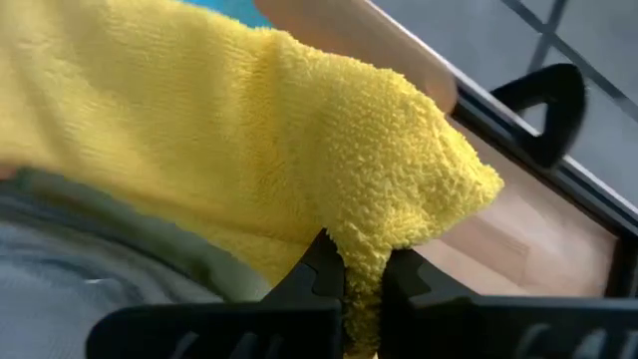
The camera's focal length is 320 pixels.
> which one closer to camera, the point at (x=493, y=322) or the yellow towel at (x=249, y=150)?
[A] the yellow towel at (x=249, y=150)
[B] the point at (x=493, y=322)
B
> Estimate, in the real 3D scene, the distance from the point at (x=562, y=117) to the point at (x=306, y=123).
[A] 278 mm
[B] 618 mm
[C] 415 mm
A
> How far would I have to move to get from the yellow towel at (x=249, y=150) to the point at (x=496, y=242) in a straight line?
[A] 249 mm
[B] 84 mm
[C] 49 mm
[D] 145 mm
A
